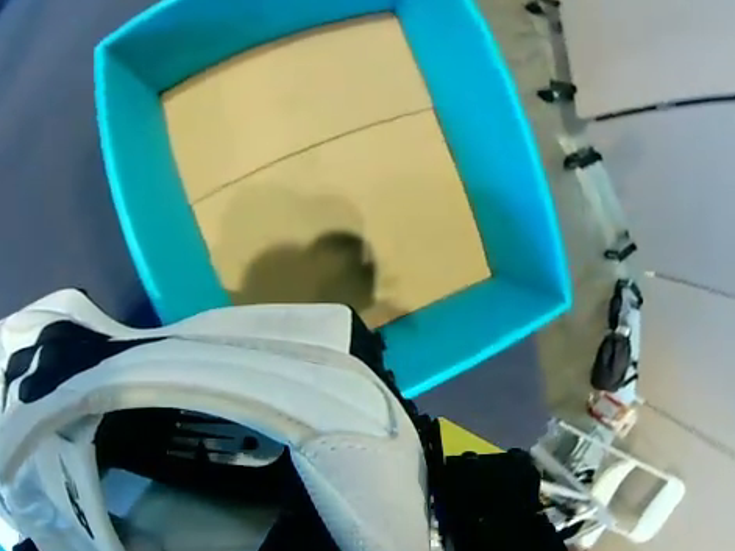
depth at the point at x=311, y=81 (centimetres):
30.8
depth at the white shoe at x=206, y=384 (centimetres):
8.5
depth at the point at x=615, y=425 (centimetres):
127.5
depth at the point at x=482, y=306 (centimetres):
30.8
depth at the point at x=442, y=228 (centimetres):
35.7
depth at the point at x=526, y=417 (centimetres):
43.3
